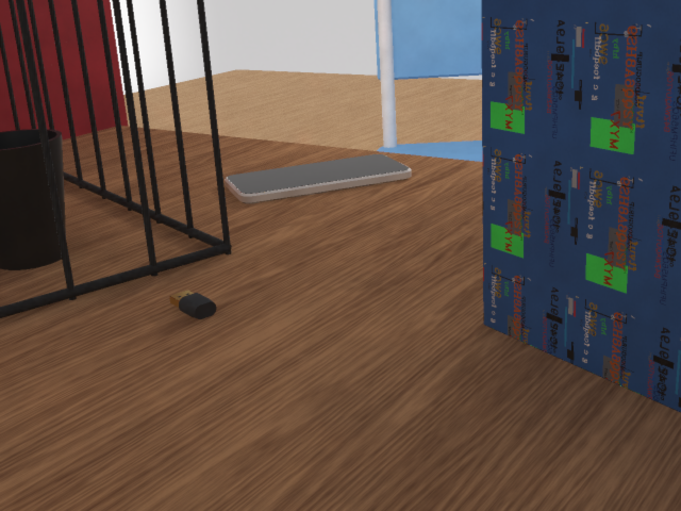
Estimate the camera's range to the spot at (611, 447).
33.3 centimetres

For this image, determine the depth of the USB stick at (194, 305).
47.0 centimetres

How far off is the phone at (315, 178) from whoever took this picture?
70.6 centimetres

